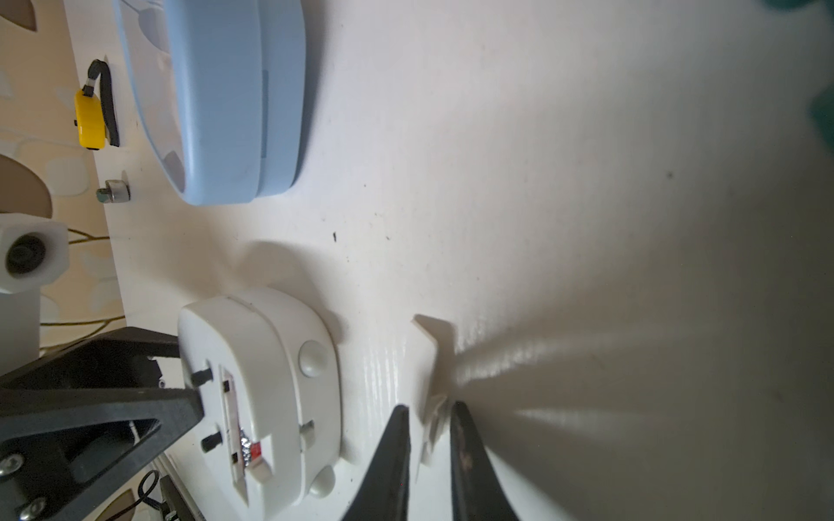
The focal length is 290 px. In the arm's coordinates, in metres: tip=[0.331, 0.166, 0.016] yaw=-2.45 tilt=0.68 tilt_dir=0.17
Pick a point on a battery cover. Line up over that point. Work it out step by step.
Battery cover: at (434, 348)
Where the gripper would land: (434, 413)
Error right in the picture ≈ 0.000 m
Error up in the picture ≈ 0.022 m
Picture right, in the arm's axes = (cos(yaw), sin(yaw)) = (cos(-2.45), sin(-2.45)) = (-0.770, -0.638)
Picture up, in the arm's axes = (-sin(yaw), cos(yaw)) = (0.638, -0.770)
Move = error right · picture right + error up · picture up = 0.000 · (-0.770, -0.638) + 0.022 · (0.638, -0.770) = (0.014, -0.017) m
Goal = tip + move = (0.331, 0.166) + (0.014, -0.017) = (0.345, 0.149) m
Distance to move = √(0.014² + (-0.017)²) = 0.022 m
Lined up before moving (within 0.02 m)? 0.022 ≥ 0.02, so no
